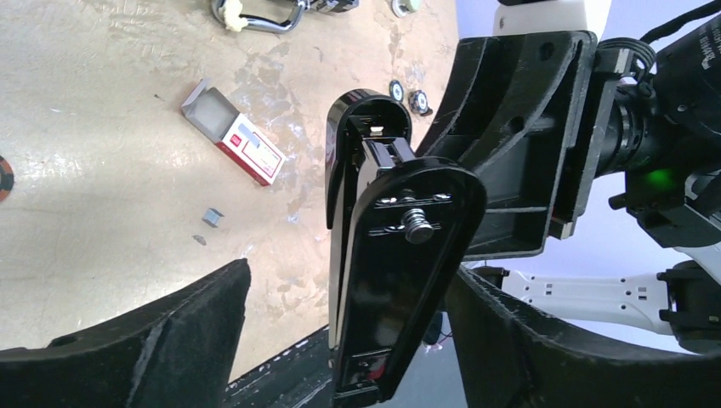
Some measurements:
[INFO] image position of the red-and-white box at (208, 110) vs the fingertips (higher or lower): higher
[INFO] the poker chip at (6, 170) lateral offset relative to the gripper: 215 mm to the left
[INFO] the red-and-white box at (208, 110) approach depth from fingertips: 201 mm
